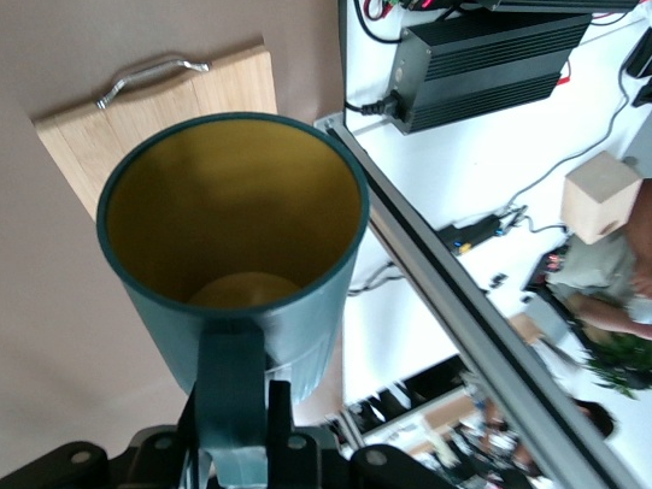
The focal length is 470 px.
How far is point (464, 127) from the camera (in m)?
0.723
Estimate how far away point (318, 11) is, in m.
0.478
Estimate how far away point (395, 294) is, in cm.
107.5
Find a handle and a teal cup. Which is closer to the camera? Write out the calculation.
Handle: at (174, 63), depth ≈ 45.0 cm
Teal cup: at (233, 218), depth ≈ 18.9 cm
Compare the depths: 18.9 < 45.0
Closer: teal cup
